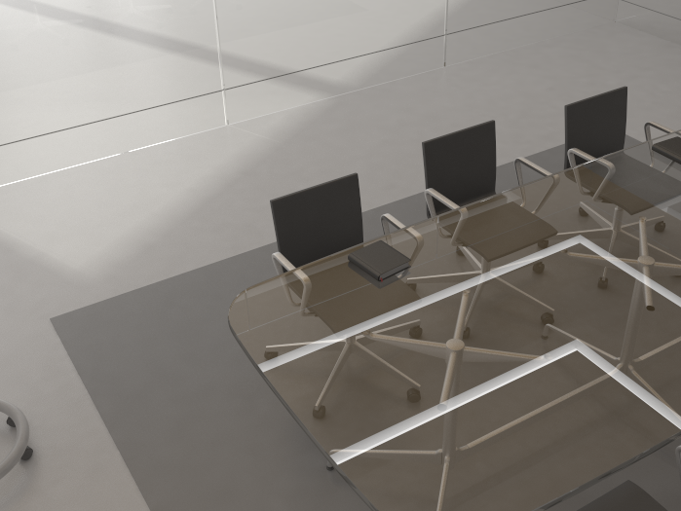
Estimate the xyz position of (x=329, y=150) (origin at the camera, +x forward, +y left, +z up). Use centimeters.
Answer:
(565, 7, 69)

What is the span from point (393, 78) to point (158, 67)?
189 cm

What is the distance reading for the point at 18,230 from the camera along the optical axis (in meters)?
4.92

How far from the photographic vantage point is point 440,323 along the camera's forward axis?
297 centimetres

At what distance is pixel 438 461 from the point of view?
2.46 meters

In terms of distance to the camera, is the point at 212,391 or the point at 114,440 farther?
the point at 212,391

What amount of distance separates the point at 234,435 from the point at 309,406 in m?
0.99

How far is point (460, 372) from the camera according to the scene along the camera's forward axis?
276 cm

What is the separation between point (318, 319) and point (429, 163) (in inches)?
49.9

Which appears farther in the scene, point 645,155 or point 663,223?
point 645,155

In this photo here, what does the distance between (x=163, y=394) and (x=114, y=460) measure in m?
0.39

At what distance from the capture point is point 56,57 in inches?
203

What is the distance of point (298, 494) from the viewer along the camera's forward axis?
3.28m

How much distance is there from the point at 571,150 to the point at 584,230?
865 mm

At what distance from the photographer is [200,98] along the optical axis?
19.0ft

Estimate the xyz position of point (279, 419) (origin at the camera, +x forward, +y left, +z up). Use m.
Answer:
(3.62, 0.26, -0.68)

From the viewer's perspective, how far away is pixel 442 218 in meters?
3.54

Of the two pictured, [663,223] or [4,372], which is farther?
[4,372]

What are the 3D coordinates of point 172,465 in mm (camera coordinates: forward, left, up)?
(3421, 661, -829)

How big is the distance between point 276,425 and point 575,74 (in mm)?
4207

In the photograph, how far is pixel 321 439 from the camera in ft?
8.33

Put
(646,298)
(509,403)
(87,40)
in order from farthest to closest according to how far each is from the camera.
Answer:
(87,40) → (646,298) → (509,403)

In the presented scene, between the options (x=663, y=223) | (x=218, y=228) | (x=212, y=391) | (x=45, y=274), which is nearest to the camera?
(x=663, y=223)
